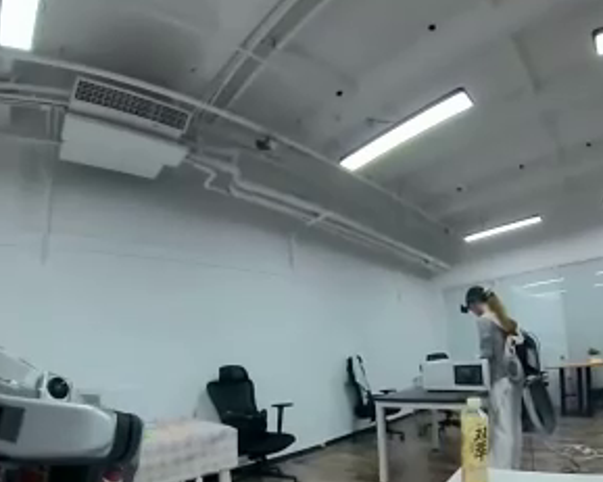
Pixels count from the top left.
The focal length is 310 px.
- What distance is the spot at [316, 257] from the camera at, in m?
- 4.01 meters
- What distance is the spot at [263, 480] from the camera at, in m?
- 2.20 meters
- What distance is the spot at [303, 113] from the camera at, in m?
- 3.31 meters
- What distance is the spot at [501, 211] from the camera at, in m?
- 5.24 meters
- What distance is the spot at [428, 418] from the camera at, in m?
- 4.14 meters
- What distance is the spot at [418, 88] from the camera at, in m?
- 3.07 meters
